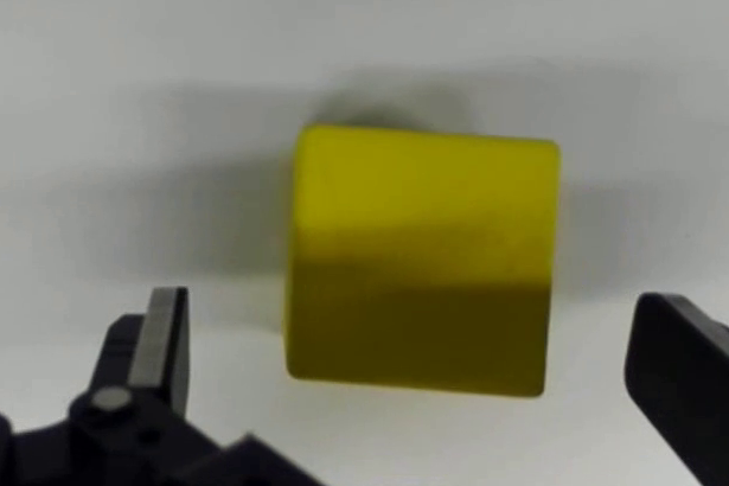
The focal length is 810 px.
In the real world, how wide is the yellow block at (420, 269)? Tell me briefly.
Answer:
My estimate is 0.050 m.
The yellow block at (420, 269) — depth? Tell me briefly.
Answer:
Estimated at 0.156 m.
